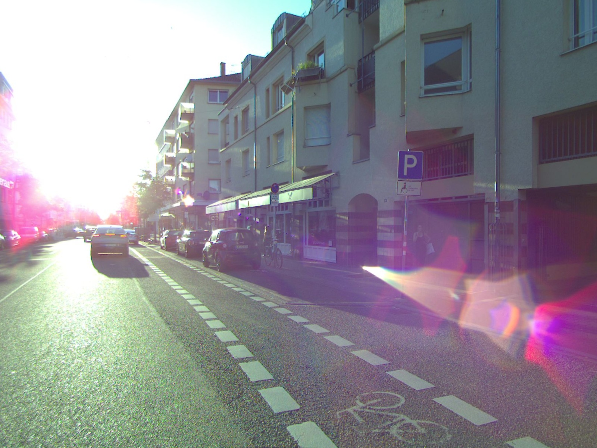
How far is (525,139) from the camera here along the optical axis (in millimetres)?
8443

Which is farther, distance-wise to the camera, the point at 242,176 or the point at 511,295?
the point at 242,176

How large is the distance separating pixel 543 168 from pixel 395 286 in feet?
13.4

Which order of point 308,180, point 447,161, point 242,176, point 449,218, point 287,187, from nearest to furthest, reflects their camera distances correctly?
point 449,218
point 447,161
point 308,180
point 287,187
point 242,176

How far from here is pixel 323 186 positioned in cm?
1566

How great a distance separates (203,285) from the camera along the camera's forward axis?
31.5ft

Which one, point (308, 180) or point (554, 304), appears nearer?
point (554, 304)

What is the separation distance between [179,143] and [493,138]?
35.6 m

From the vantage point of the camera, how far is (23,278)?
9.77m

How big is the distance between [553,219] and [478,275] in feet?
7.64

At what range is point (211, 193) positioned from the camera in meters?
38.6

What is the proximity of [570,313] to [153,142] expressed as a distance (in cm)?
6920

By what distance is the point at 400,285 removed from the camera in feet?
30.2

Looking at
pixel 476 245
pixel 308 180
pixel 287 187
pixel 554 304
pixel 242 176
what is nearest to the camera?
pixel 554 304

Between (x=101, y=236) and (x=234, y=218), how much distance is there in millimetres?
10206

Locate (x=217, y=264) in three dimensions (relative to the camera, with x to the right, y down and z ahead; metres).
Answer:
(-2.98, 1.43, 13.25)

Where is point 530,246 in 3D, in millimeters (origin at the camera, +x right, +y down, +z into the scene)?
(5447, 502, 8995)

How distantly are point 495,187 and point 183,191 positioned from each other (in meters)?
40.1

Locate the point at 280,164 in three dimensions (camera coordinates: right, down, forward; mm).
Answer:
(-992, -3029, 19503)

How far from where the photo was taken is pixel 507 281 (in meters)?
8.79

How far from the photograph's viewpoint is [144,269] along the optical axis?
12483 millimetres

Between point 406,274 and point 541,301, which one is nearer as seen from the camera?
point 541,301

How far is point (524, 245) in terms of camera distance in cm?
882
